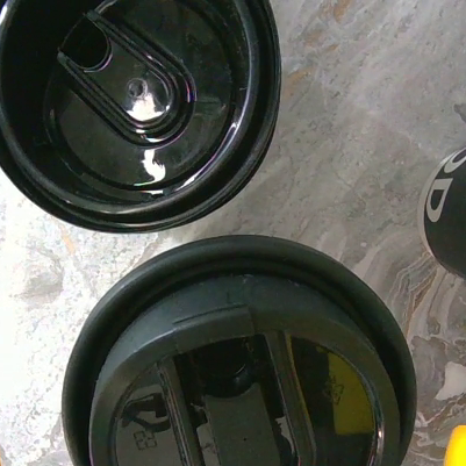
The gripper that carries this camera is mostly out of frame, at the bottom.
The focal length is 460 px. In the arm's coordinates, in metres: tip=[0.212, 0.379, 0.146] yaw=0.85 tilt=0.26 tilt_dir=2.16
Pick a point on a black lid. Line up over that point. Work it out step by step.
Black lid: at (128, 110)
Where the gripper would land: (221, 434)
Error right in the image: about -0.023 m
Error up in the image: about 0.078 m
Image right, in the arm's axes = (cos(yaw), sin(yaw)) = (cos(0.85), sin(0.85)) = (0.660, 0.751)
Image up, in the arm's axes = (-sin(yaw), cos(yaw)) = (-0.751, 0.660)
Move = error right * image right + error up * image up = -0.023 * (0.660, 0.751) + 0.078 * (-0.751, 0.660) = (-0.074, 0.034) m
Target = tip + move = (0.212, 0.379) + (-0.074, 0.034) = (0.138, 0.413) m
Length of the move = sqrt((-0.074)^2 + 0.034^2) = 0.081 m
Lined up already (within 0.02 m)? 0.081 >= 0.02, so no
